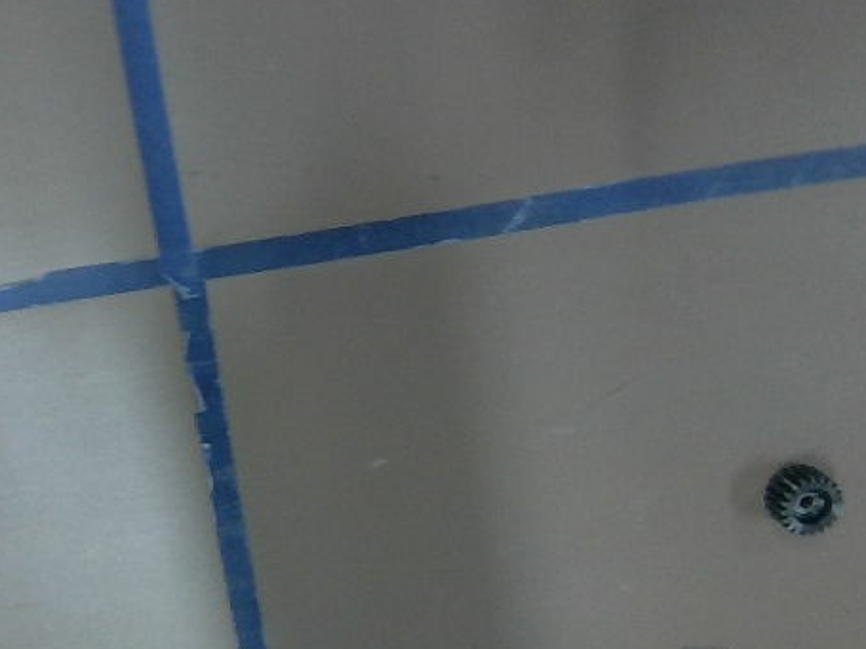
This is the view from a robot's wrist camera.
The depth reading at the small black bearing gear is 29.9 centimetres.
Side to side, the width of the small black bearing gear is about 2.6 centimetres.
